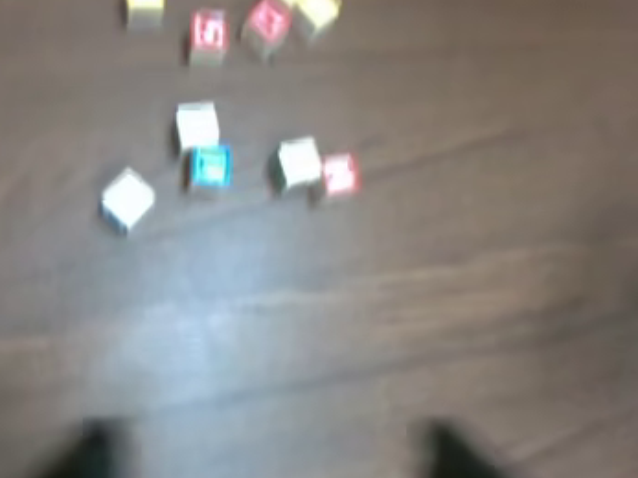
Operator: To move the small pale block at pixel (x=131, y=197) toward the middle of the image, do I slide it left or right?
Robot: right
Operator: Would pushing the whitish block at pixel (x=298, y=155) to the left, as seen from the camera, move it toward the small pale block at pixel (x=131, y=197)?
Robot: yes
